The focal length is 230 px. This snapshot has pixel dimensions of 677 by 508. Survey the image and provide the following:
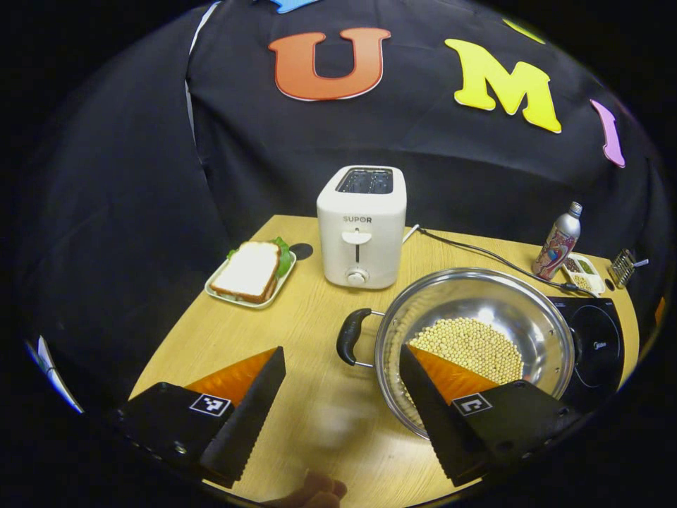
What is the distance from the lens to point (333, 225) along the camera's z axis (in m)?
0.290

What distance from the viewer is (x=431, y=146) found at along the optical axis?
1.534 ft

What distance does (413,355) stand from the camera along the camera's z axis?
5.03 inches

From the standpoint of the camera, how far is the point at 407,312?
25.6 centimetres

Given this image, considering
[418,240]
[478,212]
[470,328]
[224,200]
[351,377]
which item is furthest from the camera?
[224,200]

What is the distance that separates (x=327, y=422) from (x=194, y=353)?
219mm

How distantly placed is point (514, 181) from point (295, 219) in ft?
2.091

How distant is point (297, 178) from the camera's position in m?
0.578

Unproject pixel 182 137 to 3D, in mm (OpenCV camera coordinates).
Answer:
(-453, -379, 448)

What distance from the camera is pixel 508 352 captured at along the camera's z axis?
0.720 feet

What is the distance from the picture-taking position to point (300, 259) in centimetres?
43.3

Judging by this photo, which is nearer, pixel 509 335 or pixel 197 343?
pixel 509 335

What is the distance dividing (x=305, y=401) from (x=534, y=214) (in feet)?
2.569

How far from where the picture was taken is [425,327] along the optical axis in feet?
0.919

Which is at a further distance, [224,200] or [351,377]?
[224,200]

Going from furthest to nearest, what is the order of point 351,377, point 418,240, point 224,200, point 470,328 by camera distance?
point 224,200 → point 418,240 → point 470,328 → point 351,377

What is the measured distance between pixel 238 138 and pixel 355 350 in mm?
640

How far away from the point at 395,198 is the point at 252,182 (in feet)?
1.551

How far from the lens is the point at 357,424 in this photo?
7.16 inches

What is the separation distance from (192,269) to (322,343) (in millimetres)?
551

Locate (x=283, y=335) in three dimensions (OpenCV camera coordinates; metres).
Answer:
(-0.078, 0.130, 0.293)

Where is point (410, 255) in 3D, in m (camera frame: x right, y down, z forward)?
(0.145, 0.002, 0.435)

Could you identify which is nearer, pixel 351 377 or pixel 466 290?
pixel 351 377
